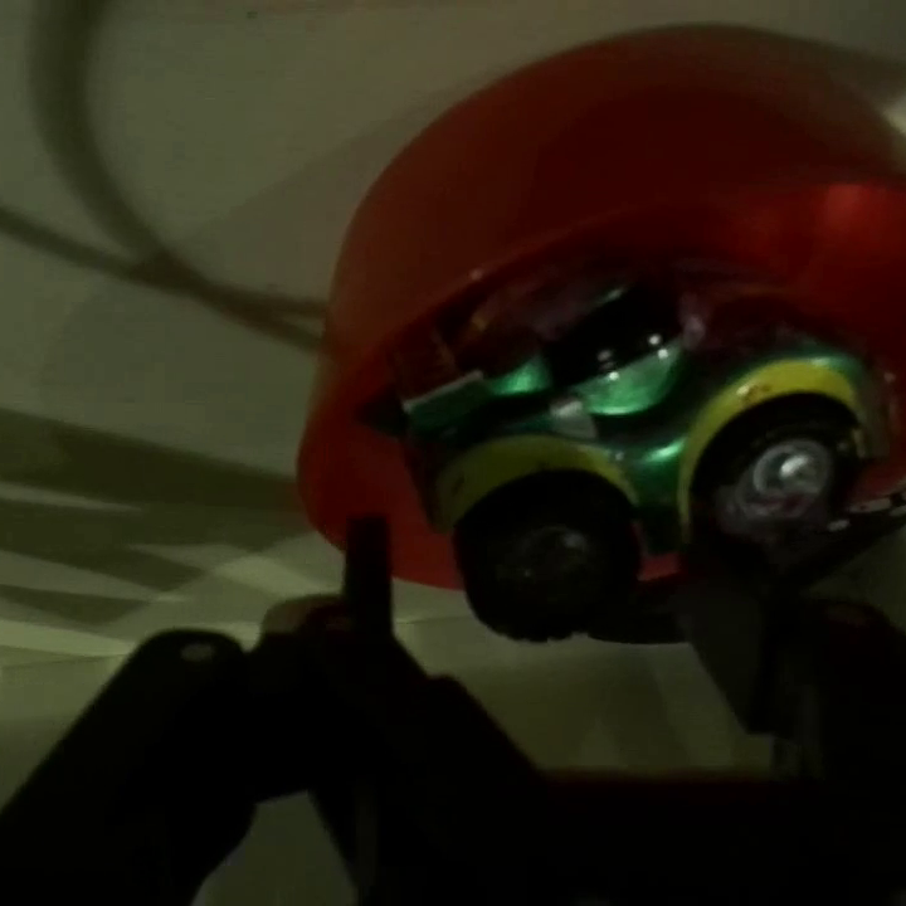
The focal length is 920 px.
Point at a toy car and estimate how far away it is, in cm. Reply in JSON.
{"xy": [632, 417], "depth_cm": 14.6}
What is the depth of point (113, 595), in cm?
28.8
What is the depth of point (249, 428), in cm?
21.7
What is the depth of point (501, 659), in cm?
33.4
